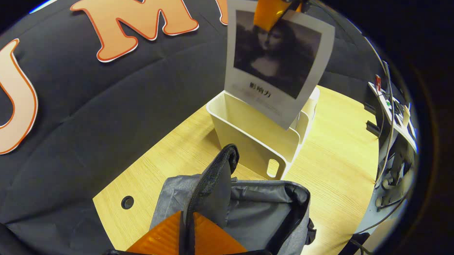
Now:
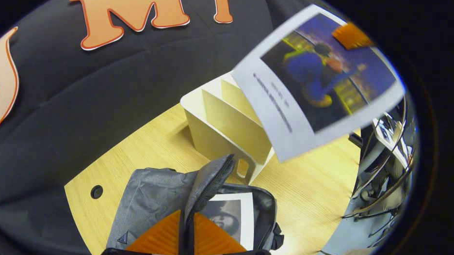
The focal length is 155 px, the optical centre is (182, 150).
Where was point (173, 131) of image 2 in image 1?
[198, 137]
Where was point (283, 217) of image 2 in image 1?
[314, 212]
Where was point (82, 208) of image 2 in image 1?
[113, 219]
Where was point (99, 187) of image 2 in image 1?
[130, 198]
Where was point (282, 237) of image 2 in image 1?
[314, 231]
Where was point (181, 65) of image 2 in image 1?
[197, 70]
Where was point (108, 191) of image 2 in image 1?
[139, 201]
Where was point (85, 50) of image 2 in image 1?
[102, 62]
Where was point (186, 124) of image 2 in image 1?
[211, 129]
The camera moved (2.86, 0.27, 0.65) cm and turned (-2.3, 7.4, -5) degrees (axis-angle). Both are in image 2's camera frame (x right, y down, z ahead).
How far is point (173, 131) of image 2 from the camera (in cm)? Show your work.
Same point in image 1: (198, 137)
Lens distortion: small
Without the rotation = (198, 137) rotated by (2.3, -7.4, 5) degrees = (179, 131)
Parallax in x = 179 - 173 = 6 px, too small to triangulate
Estimated depth ≈ 59.2 cm
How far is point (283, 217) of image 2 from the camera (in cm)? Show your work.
Same point in image 1: (314, 212)
Lens distortion: too large to triangulate
Estimated depth ≈ 29.9 cm
